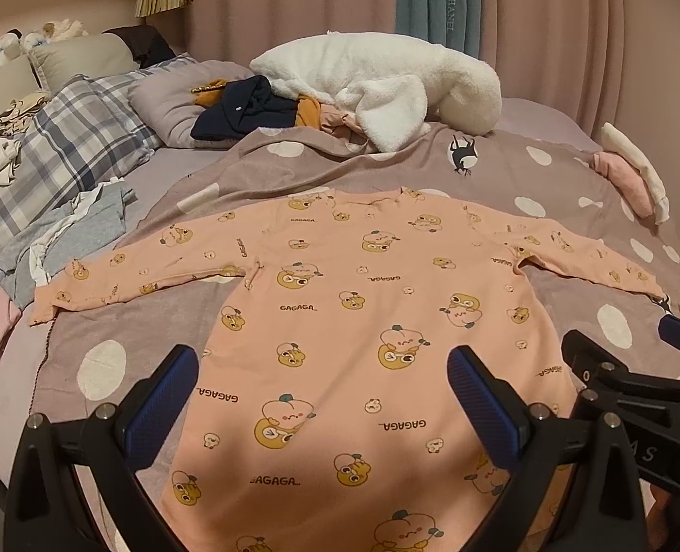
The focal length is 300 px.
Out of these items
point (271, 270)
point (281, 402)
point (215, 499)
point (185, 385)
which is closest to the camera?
point (185, 385)

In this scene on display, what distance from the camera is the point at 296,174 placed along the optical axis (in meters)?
0.448

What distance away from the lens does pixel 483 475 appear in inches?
5.93

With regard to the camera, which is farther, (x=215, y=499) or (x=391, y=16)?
(x=391, y=16)

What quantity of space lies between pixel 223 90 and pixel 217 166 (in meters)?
0.273

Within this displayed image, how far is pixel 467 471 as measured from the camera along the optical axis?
6.09 inches

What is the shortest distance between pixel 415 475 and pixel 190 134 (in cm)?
72.3

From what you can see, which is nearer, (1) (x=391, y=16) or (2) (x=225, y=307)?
(2) (x=225, y=307)

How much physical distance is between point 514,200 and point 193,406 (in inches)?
21.49

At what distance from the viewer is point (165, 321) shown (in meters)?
0.251

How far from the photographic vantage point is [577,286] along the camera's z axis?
0.293 metres

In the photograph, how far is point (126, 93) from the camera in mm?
538

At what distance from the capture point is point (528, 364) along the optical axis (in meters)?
0.212

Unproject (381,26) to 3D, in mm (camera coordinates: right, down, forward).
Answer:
(191, -1039, 909)

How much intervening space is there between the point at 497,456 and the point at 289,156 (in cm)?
48.2

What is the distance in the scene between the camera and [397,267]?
0.313 m

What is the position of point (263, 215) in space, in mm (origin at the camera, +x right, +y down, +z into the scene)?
(-103, -81, 386)

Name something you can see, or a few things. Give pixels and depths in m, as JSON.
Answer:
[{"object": "dotted blanket", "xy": [248, 174], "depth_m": 0.431}, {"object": "pink printed shirt", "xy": [350, 334], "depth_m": 0.248}]
